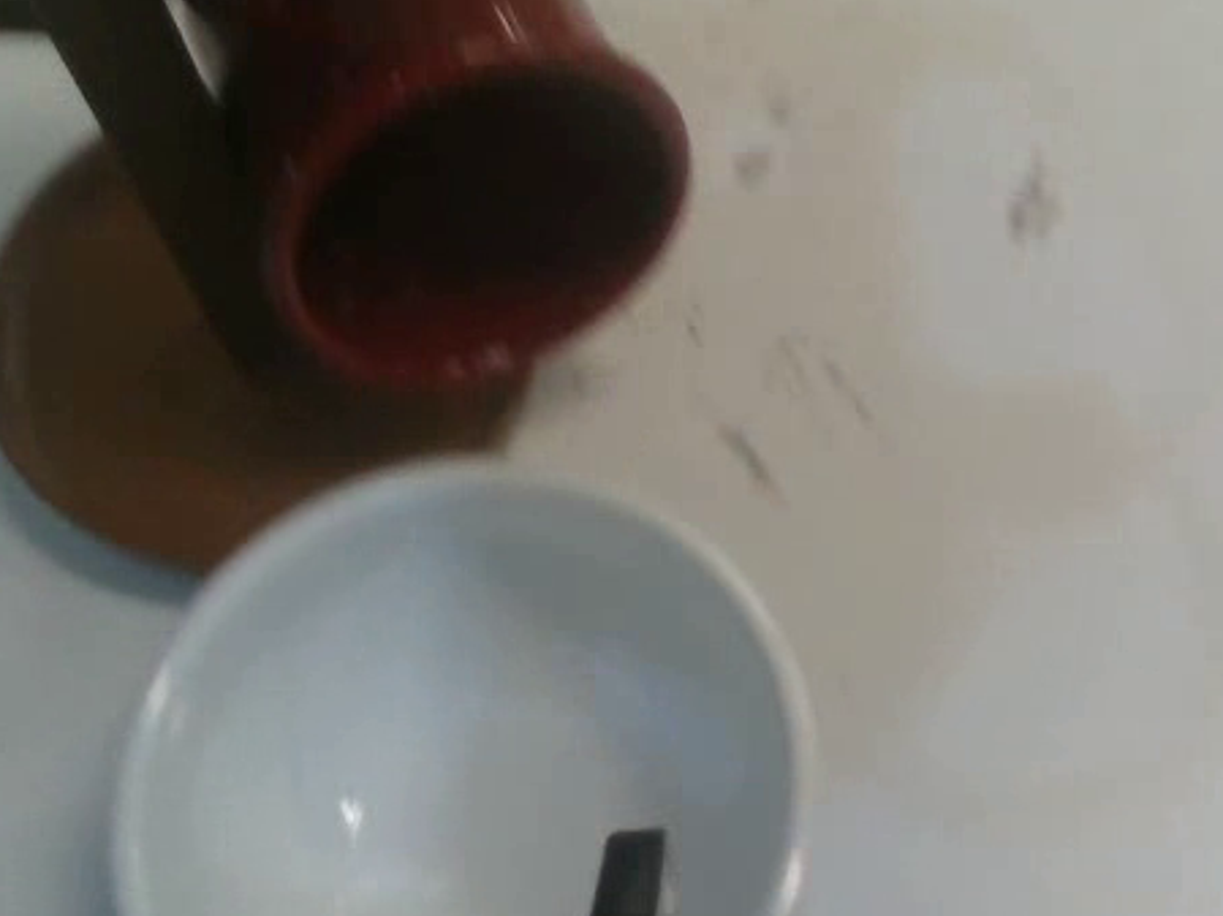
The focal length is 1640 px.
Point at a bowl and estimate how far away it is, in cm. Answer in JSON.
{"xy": [430, 754], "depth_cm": 39.7}
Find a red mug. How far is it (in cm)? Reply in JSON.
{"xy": [468, 164], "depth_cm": 42.1}
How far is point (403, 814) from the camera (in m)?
0.393
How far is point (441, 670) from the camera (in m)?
0.396
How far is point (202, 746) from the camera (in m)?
0.357
